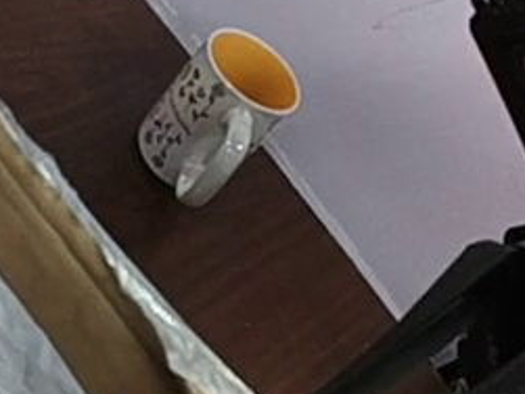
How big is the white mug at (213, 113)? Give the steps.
Real size ~ 13.9 cm
Edge pixels: (156, 173), (274, 51)
Size in the image = sqrt((274 - 156)**2 + (173 - 51)**2) = 170 px
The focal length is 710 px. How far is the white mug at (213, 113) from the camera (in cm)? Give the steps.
Depth = focal length * real size / size in the image = 710 * 13.9 / 170 = 58.1 cm
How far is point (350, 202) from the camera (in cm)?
72.7
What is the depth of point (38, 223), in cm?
14.0
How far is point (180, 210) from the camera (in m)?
0.58
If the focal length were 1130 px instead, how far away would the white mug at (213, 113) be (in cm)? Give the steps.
Depth = focal length * real size / size in the image = 1130 * 13.9 / 170 = 92.4 cm
